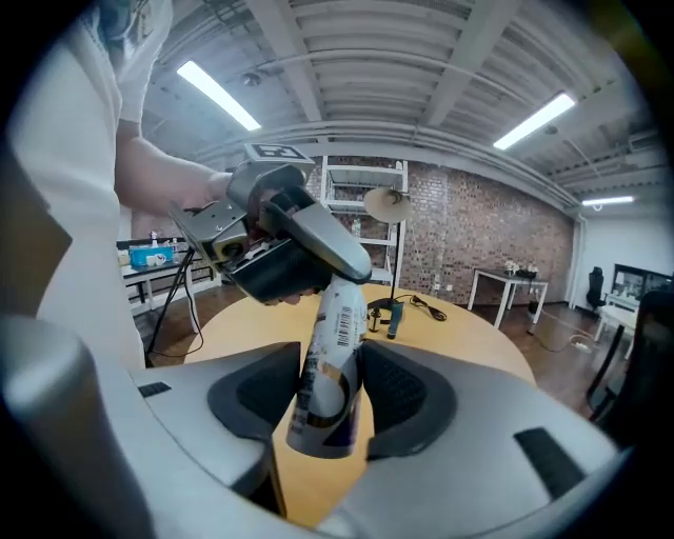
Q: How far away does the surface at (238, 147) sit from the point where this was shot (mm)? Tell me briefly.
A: Along the camera's viewing axis, the surface at (238, 147) is 2032mm out.
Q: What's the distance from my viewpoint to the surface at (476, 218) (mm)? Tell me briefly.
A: From where the picture was taken, the surface at (476, 218) is about 2109mm away.
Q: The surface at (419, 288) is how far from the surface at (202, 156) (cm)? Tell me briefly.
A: A straight line from the surface at (202, 156) to the surface at (419, 288) would be 459.0cm long.
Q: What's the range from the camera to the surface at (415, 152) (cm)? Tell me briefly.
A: The range from the camera to the surface at (415, 152) is 211.8cm.
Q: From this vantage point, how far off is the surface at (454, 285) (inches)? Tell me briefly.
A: From the lens, the surface at (454, 285) is about 90.6in away.
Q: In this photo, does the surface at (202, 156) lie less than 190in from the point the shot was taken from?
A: yes
